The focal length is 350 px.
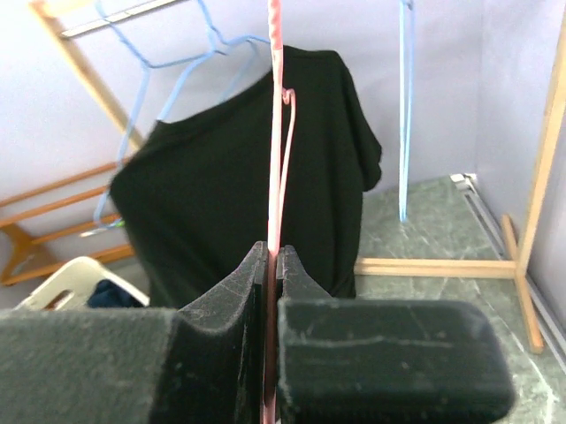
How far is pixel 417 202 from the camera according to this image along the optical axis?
2.635 feet

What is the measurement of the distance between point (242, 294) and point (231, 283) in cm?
1.0

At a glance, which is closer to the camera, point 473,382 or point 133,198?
point 473,382

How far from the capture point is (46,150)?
0.750 meters

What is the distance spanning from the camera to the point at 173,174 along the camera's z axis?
419 mm

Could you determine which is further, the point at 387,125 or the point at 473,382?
the point at 387,125

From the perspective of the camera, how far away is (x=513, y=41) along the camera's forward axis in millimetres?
508

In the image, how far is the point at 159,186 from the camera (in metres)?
0.415

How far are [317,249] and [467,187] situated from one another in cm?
42.1

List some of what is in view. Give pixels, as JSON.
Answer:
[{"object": "bare pink hanger", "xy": [276, 132]}]

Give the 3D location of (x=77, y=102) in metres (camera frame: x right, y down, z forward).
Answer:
(-0.420, -0.211, 0.681)

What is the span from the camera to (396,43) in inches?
24.55

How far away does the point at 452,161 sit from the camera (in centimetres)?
80.1

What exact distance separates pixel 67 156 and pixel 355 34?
0.658 meters

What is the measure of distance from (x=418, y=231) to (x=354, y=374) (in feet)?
2.518

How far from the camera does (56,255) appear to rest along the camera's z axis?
3.203 ft

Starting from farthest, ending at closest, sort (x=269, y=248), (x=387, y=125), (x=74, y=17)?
(x=387, y=125) > (x=74, y=17) > (x=269, y=248)

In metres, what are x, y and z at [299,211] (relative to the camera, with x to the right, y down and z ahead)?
(0.016, 0.003, 0.582)
